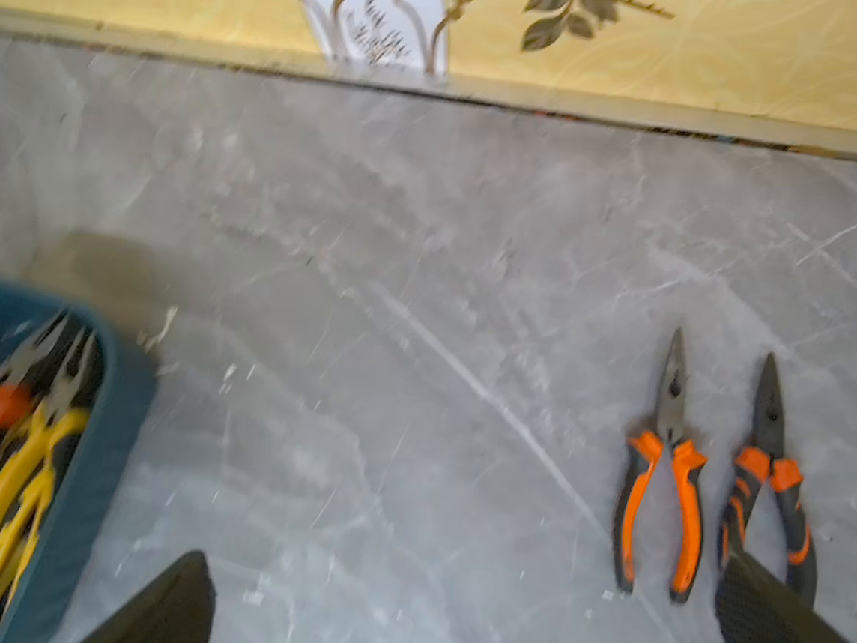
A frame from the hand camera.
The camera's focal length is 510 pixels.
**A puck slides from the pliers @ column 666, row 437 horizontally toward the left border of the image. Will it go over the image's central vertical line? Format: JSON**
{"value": "yes"}

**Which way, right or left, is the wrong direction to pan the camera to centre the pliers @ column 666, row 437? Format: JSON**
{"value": "left"}

